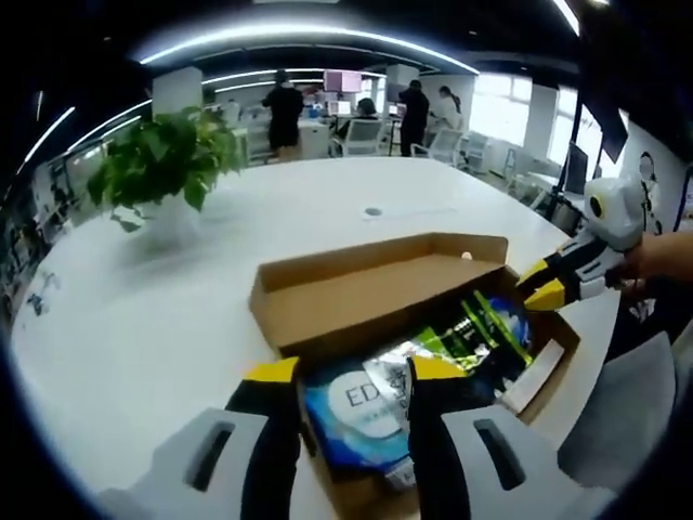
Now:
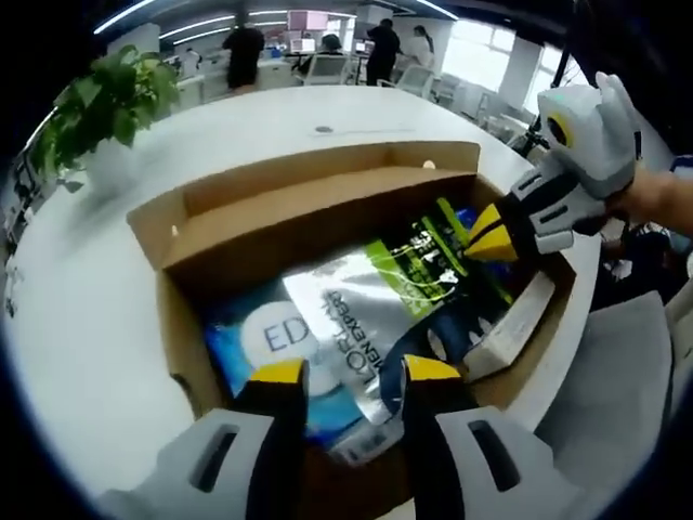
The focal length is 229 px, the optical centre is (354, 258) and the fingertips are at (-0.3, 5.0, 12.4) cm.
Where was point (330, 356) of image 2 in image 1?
[394, 410]
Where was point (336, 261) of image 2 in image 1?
[397, 344]
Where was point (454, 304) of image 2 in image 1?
[483, 371]
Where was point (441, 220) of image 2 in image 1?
[476, 305]
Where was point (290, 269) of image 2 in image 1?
[363, 347]
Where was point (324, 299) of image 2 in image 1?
[390, 373]
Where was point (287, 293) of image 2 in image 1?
[361, 365]
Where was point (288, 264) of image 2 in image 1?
[364, 345]
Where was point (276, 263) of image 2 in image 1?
[354, 343]
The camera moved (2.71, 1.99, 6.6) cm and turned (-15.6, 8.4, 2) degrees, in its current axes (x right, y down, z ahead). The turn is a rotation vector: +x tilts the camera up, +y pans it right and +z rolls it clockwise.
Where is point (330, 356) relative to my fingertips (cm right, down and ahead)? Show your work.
Match in image 1: (394, 410)
Lens distortion: too large to triangulate
Depth by eye ≈ 13.8 cm
Right of the camera ≈ -1.6 cm
Down from the camera ≈ 6.4 cm
From the fingertips = (right, down, depth) - fingertips = (-1.6, 6.4, 13.8) - (-0.3, 5.0, 12.4) = (-1.3, 1.4, 1.4) cm
Would closing now pinch that exact spot? maybe
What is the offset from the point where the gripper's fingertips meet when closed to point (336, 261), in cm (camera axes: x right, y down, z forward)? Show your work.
Match in image 1: (397, 344)
Lens distortion: too large to triangulate
Depth by eye ≈ 16.9 cm
Right of the camera = (x - centre x) × depth / focal length = (336 - 354) × 16.9 / 229 = -1.3 cm
Down from the camera = (y - centre y) × depth / focal length = (261 - 258) × 16.9 / 229 = 0.2 cm
From the fingertips = (right, down, depth) - fingertips = (-1.3, 0.2, 16.9) - (-0.3, 5.0, 12.4) = (-1.0, -4.8, 4.5) cm
Would closing now pinch that exact spot? no
